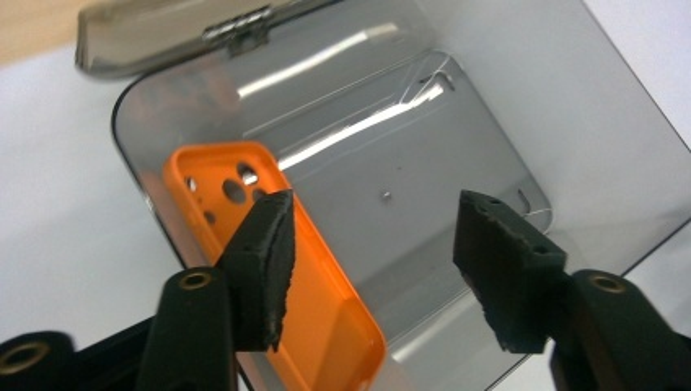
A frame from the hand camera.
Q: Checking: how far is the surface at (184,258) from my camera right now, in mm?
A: 129 millimeters.
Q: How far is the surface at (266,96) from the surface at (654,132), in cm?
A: 22.7 centimeters.
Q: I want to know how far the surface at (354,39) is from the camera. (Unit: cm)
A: 26.5 centimeters.
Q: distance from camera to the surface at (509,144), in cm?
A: 27.3 centimeters.
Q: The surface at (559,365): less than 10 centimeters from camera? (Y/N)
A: Y.
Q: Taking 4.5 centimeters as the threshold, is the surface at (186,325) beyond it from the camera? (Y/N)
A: Y.
